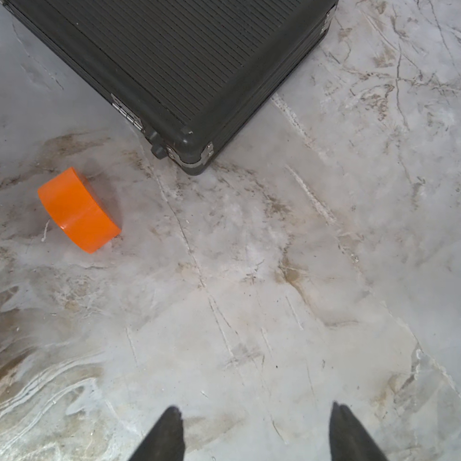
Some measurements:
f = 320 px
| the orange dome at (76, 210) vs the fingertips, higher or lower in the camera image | higher |
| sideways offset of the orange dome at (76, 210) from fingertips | 14.3cm left |
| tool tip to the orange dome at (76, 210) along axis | 16.4cm |
